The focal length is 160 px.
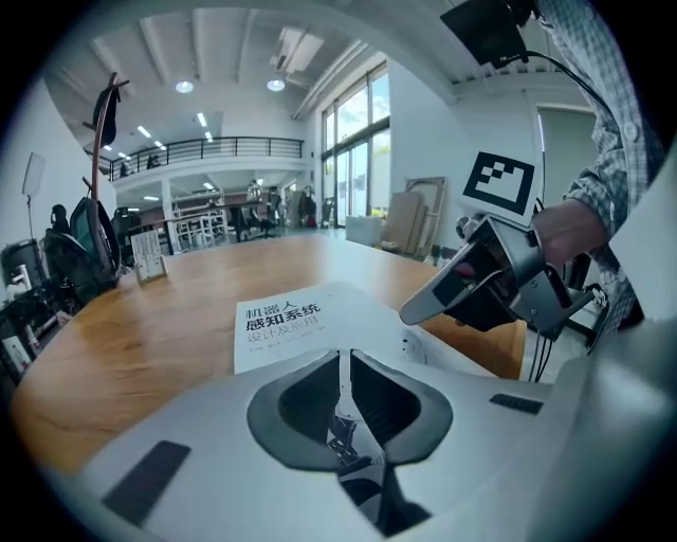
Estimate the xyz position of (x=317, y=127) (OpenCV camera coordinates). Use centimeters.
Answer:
(-83.6, -446.8, 394.0)

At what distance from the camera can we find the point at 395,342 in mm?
158

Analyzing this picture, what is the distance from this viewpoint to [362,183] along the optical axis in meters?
3.559

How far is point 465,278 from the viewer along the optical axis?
4.65 inches

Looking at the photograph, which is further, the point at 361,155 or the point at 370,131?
the point at 361,155

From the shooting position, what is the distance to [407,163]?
230.2 cm

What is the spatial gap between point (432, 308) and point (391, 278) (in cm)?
18.7

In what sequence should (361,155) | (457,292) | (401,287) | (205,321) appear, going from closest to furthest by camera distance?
(457,292) → (205,321) → (401,287) → (361,155)

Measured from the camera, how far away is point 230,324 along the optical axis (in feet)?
0.585

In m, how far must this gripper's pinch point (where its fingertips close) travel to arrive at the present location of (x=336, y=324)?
0.080

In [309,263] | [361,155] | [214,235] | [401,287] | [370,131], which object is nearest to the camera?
[401,287]

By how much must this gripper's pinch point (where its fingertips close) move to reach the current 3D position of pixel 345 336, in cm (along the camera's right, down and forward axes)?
(-0.7, 1.8, 5.9)

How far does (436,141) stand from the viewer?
1821 millimetres

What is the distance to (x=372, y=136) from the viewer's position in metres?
2.916

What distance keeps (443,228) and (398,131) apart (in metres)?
1.920

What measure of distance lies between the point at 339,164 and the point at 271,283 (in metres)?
4.750

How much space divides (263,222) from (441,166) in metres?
3.154

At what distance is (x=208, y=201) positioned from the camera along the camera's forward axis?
410.8cm

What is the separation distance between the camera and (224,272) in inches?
13.75

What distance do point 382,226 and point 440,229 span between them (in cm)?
95.3

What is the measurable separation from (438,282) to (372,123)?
4.129m

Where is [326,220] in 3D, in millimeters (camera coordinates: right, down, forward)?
(-557, -1534, 4684)

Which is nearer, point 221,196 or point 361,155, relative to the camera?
point 361,155

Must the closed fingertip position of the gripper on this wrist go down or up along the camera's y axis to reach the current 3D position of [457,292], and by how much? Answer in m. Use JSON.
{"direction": "up", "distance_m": 0.035}

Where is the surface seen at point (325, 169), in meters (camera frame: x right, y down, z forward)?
(-0.606, -3.154, 4.461)

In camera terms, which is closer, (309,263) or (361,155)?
(309,263)

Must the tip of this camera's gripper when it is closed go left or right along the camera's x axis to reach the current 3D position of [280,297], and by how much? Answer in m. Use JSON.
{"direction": "left", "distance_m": 0.109}
